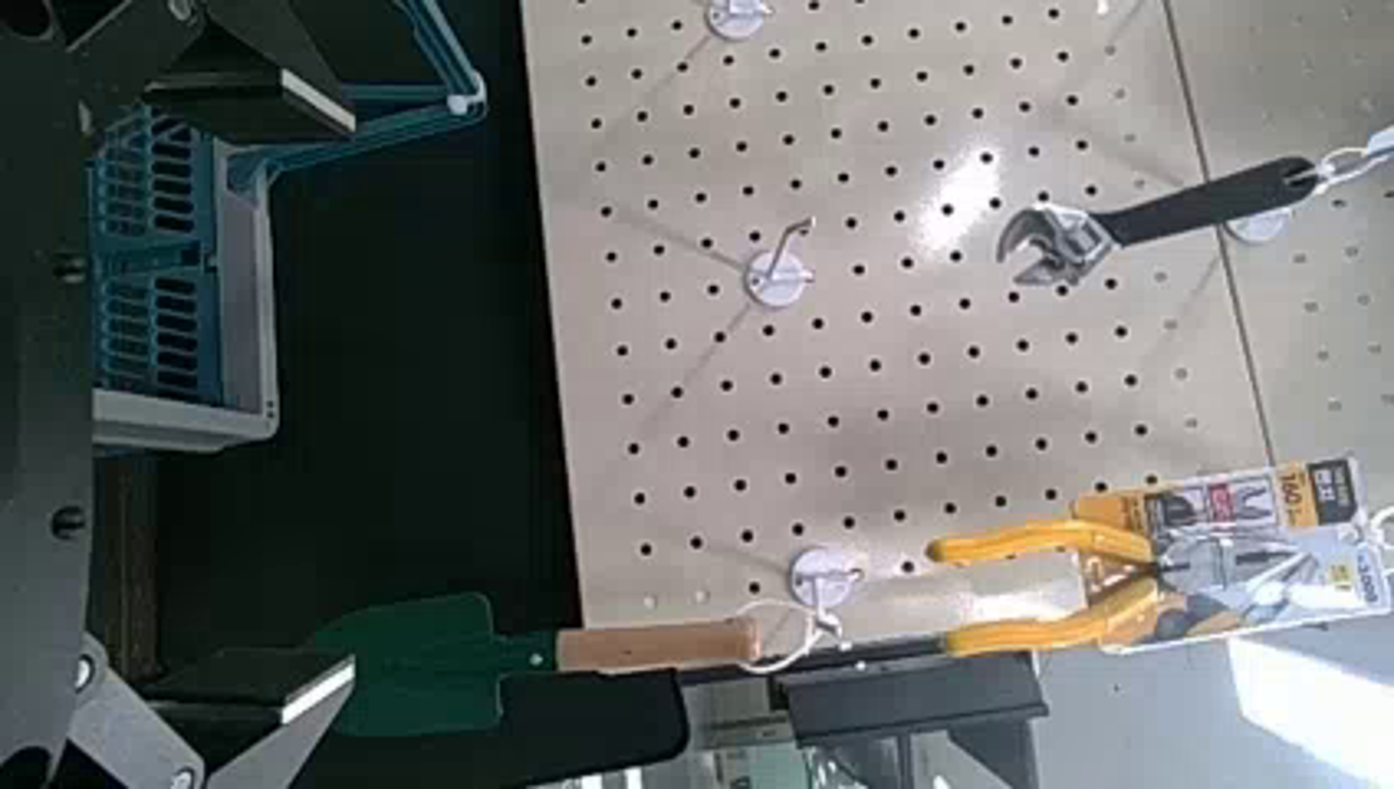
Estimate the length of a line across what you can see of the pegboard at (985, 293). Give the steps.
Physical span ~ 39.4 cm
Endpoints: (558, 335), (1225, 271)
Apparent span = sqrt((1225 - 558)**2 + (335 - 271)**2) = 670 px
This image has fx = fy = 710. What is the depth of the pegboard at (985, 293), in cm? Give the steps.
Depth = focal length * physical span / apparent span = 710 * 39.4 / 670 = 41.8 cm
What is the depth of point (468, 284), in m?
0.445
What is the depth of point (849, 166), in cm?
43.0
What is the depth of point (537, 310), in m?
0.441
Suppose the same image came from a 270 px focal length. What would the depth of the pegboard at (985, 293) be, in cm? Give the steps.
Depth = focal length * physical span / apparent span = 270 * 39.4 / 670 = 15.9 cm
